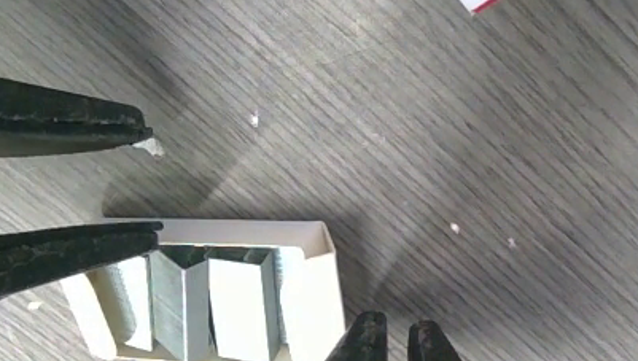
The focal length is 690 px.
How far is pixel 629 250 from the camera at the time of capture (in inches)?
4.99

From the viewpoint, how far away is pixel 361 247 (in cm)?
14.5

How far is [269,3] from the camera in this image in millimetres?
128

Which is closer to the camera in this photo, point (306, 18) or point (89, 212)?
point (306, 18)

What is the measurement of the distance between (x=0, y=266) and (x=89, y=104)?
3.1 centimetres

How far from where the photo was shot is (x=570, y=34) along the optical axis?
11.3cm

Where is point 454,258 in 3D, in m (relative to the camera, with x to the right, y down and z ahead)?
(0.028, 0.016, 0.139)

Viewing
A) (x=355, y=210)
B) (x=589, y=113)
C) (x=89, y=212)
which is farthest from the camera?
(x=89, y=212)

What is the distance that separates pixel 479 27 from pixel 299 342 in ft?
0.241

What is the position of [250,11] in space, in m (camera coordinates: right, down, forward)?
(-0.012, -0.030, 0.130)

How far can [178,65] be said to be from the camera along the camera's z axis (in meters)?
0.139

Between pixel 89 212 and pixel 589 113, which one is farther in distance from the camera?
pixel 89 212

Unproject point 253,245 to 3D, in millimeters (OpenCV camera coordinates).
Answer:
(-13, 13, 140)

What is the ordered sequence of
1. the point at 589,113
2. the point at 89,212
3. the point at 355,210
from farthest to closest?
the point at 89,212 > the point at 355,210 > the point at 589,113

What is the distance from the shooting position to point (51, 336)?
0.187 meters

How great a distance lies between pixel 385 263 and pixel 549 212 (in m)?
0.036

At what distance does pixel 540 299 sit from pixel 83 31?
0.105 m

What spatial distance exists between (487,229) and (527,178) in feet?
0.045

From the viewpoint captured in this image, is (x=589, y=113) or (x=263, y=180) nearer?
(x=589, y=113)

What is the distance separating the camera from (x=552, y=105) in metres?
0.120

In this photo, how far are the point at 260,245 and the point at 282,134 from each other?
0.074ft

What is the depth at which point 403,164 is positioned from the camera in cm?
13.4

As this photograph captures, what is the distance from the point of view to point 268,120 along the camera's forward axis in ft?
0.455
